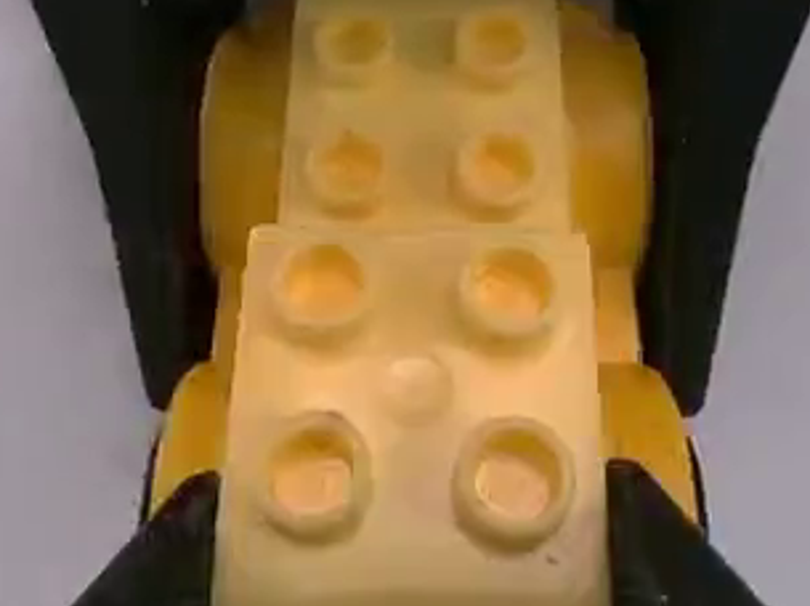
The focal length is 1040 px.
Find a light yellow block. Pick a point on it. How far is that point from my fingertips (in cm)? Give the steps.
Where the fingertips would meet: at (413, 524), depth: about 9.5 cm
Light yellow block: at (412, 575), depth: about 8.1 cm
Forward = object depth - fingertip depth = 8.1 - 9.5 = -1.4 cm
Right of the fingertips: about 0.0 cm
Down from the fingertips: about -0.1 cm
Total distance = sqrt(forward^2 + right^2 + down^2) = sqrt((-1.4)^2 + 0.0^2 + (-0.1)^2) = 1.4 cm
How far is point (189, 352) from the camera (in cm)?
12.9
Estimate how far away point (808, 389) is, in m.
0.15
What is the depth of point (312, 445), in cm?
8.6
